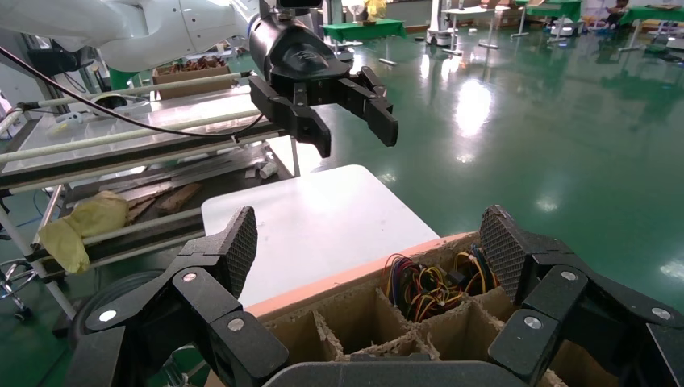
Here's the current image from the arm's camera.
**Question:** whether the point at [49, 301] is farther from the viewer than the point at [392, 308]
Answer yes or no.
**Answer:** yes

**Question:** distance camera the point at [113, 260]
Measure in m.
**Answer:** About 1.46 metres from the camera.

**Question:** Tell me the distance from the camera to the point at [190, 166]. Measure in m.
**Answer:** The camera is 2.05 metres from the point at [190, 166].

